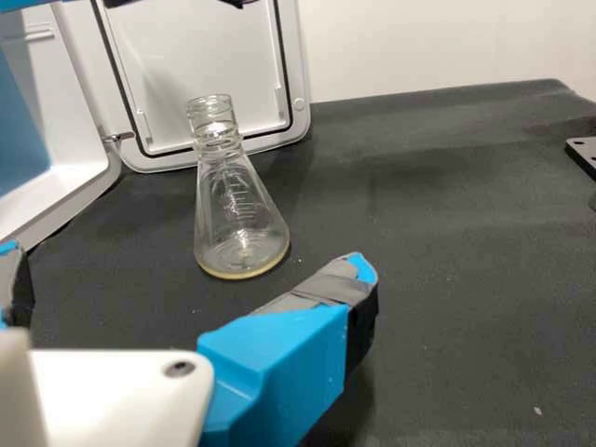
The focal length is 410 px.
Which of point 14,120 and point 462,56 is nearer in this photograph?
point 14,120

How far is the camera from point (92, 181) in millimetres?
514

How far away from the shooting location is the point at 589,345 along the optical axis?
23.4cm

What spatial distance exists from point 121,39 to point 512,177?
46.2cm

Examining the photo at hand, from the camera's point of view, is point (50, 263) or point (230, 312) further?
point (50, 263)

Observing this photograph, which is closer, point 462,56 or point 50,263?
point 50,263

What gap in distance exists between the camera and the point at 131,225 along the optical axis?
1.453 feet

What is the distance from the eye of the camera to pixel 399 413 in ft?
0.70

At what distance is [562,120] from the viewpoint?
1.771 feet

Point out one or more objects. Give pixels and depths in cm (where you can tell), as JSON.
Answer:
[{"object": "open door", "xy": [205, 56], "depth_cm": 53.3}, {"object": "black mounting plate", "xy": [583, 154], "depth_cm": 43.0}, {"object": "clear glass conical flask", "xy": [235, 209]}]

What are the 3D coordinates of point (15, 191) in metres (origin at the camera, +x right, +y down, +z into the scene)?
(-0.334, -0.040, 0.504)

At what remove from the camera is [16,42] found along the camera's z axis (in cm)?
48.1

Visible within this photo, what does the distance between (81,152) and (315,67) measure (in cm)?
40.7

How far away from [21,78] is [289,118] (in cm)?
33.0

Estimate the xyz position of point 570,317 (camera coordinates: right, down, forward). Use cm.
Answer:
(16.5, 5.5, 25.4)

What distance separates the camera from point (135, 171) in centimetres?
58.9

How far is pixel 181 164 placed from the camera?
57.4 centimetres

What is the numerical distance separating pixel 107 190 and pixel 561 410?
20.44 inches
